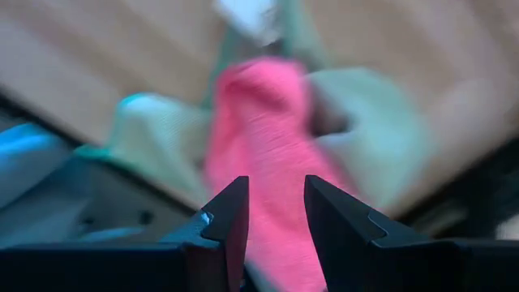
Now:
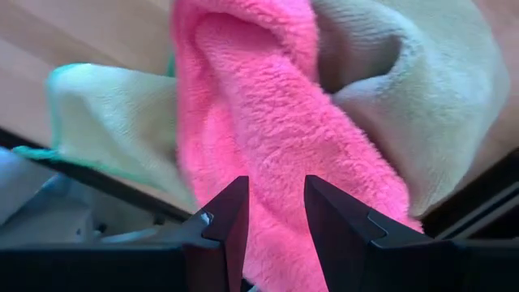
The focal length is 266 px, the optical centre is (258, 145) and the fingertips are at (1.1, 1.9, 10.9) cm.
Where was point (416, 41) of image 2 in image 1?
[364, 117]
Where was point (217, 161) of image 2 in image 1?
[235, 173]
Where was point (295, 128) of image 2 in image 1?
[290, 157]
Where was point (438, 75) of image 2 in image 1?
[377, 136]
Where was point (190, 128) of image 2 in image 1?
[218, 149]
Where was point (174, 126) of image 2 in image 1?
[205, 146]
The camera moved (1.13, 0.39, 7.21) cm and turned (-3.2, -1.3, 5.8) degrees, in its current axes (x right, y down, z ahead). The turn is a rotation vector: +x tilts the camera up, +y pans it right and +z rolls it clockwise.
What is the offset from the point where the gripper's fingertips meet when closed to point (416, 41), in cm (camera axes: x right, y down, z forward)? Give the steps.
Same point in image 1: (364, 117)
Lens distortion: small
Corrected for the turn = (364, 117) rotated by (3.2, 1.3, -5.8) degrees = (368, 90)
Disparity in y = 90 - 41 = 49 px
Pixels from centre = 90 - 145 = -55 px
Depth = (focal length · move down - pixels from centre · move ahead) / disparity = (266 · 0.39 - (-55) · 7.21) / 49 = (103.74 - (-396.55)) / 49 = 500.29 / 49 = 10.2 cm
Right of the camera = (x - centre x) · depth / focal length = (416 - 258) · 10.2 / 266 = 6.1 cm
Down from the camera = (y - centre y) · depth / focal length = (41 - 145) · 10.2 / 266 = -4.0 cm
From the fingertips = (right, down, depth) - fingertips = (6.1, -4.0, 10.2) - (1.1, 1.9, 10.9) = (5.0, -5.9, -0.7) cm
Would closing now pinch that exact spot? no
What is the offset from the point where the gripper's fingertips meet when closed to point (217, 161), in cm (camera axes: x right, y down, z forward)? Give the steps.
Same point in image 1: (235, 173)
Lens distortion: small
Corrected for the turn = (235, 173) rotated by (3.2, 1.3, -5.8) degrees = (243, 160)
Disparity in x = 243 - 217 = 26 px
Pixels from centre = 243 - 258 = -15 px
Depth = (focal length · move right - pixels from centre · move ahead) / disparity = (266 · 1.13 - (-15) · 7.21) / 26 = (300.58 - (-108.15)) / 26 = 408.73 / 26 = 15.7 cm
Right of the camera = (x - centre x) · depth / focal length = (217 - 258) · 15.7 / 266 = -2.4 cm
Down from the camera = (y - centre y) · depth / focal length = (161 - 145) · 15.7 / 266 = 0.9 cm
From the fingertips = (right, down, depth) - fingertips = (-2.4, 0.9, 15.7) - (1.1, 1.9, 10.9) = (-3.5, -1.0, 4.8) cm
Would closing now pinch that exact spot? no
